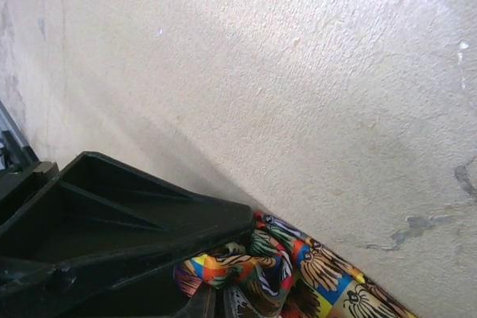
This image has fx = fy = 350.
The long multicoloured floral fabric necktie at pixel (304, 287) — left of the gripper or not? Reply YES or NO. NO.
